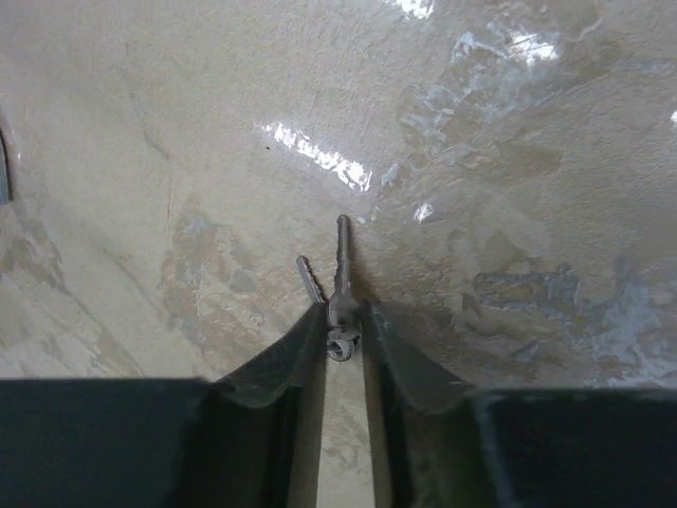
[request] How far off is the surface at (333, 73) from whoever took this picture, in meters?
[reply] Close to 0.132 m.
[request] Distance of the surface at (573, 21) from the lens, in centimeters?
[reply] 9.9 cm from the camera.
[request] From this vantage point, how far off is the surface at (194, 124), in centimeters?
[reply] I'd say 16.6 cm.
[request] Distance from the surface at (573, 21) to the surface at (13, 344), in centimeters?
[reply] I'd say 42.6 cm.
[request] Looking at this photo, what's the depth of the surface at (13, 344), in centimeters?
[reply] About 33.8 cm from the camera.
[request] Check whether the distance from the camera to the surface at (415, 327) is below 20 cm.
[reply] Yes
